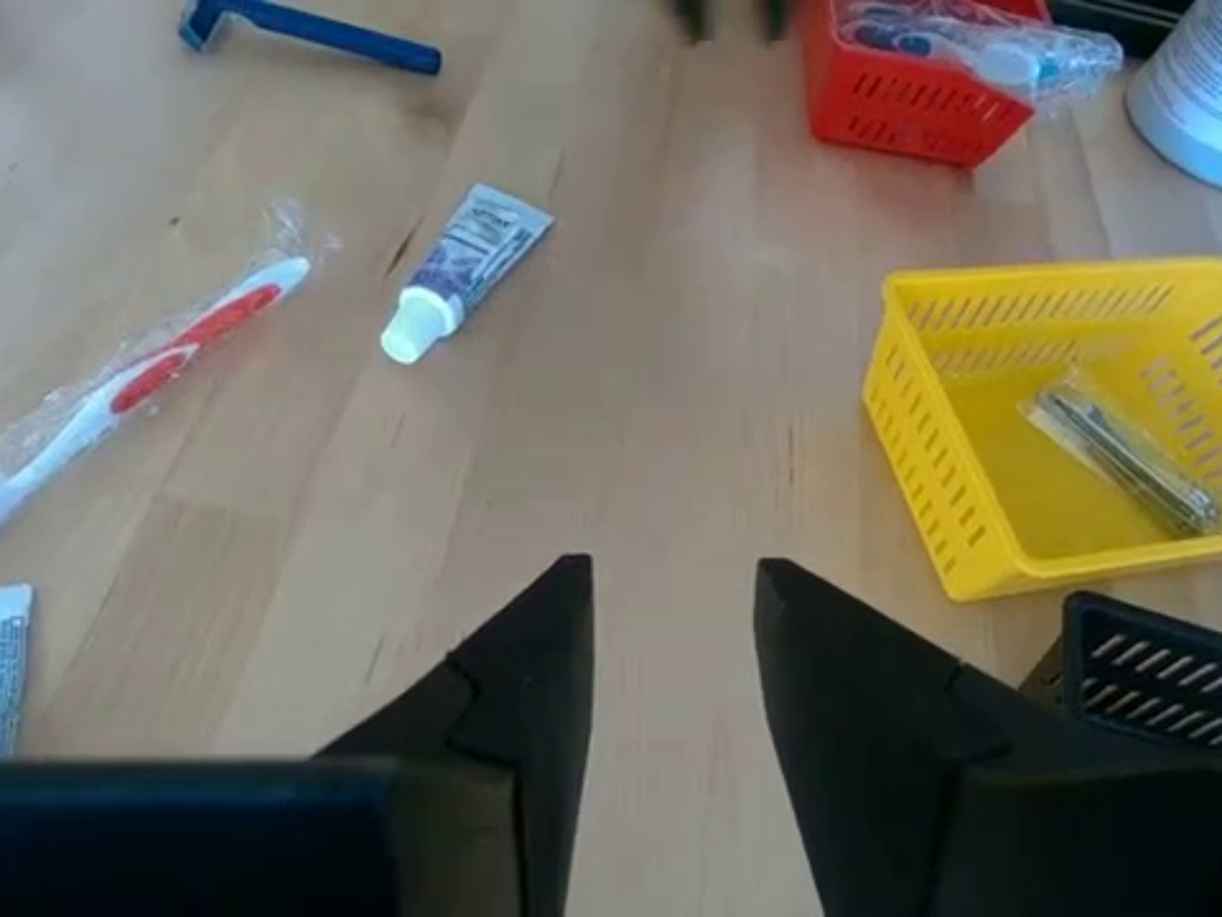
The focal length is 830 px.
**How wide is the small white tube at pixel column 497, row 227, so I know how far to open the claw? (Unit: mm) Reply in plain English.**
About 26 millimetres across.

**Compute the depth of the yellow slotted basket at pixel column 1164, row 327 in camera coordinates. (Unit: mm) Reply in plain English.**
I'd say 329 millimetres.

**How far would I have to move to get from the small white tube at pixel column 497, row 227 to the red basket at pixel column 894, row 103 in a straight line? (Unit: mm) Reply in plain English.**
That's roughly 196 millimetres.

